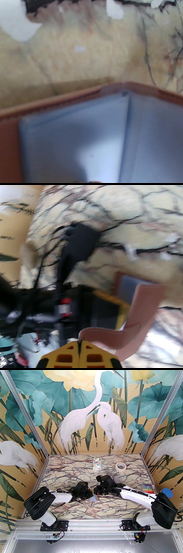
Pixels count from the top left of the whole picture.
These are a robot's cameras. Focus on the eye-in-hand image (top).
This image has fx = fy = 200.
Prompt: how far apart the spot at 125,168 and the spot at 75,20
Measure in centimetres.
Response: Approx. 8.5 cm

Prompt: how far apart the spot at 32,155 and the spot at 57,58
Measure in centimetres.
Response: Approx. 3.8 cm

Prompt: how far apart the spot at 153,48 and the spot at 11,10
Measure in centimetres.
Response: Approx. 10.5 cm

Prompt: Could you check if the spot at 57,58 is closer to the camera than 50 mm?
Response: Nope

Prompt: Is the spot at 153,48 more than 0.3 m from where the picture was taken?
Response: Nope

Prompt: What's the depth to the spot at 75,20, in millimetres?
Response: Approx. 78 mm

